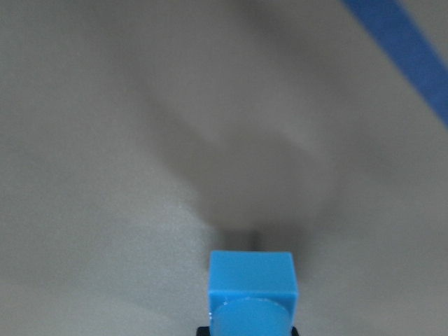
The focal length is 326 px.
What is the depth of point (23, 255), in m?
0.16
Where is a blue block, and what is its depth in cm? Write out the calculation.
Location: (253, 289)
Edges: (208, 293), (298, 293)
Size in pixels = 298 - 208 = 90 px
Actual size ≈ 3.1 cm
Depth = focal length * actual size / size in pixels = 326 * 3.1 / 90 = 11.2 cm
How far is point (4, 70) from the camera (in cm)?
10.7
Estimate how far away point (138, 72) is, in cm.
10.5
